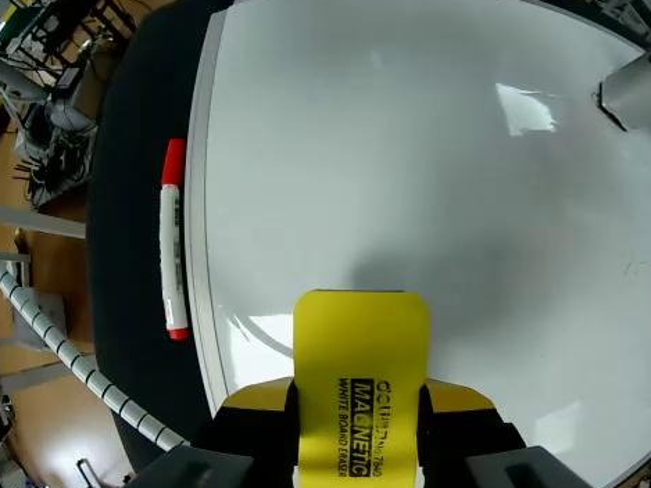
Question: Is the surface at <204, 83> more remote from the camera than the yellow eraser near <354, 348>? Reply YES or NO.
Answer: YES

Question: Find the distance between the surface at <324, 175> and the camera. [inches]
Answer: It's 7.1 inches away.

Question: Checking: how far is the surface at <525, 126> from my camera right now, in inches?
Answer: 6.7 inches or so.

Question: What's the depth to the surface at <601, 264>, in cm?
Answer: Roughly 15.1 centimeters.

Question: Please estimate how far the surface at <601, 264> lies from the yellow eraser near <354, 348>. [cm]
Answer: I'd say 21.3 centimeters.

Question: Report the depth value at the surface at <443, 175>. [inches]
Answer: The depth is 6.8 inches.

